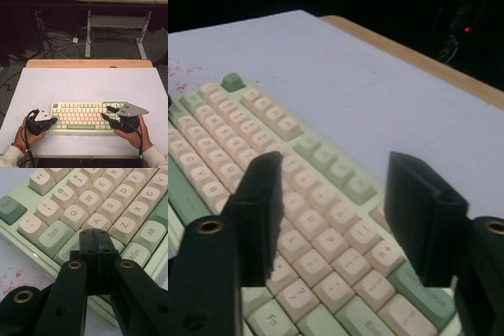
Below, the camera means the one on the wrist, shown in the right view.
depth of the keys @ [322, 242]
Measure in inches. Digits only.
7
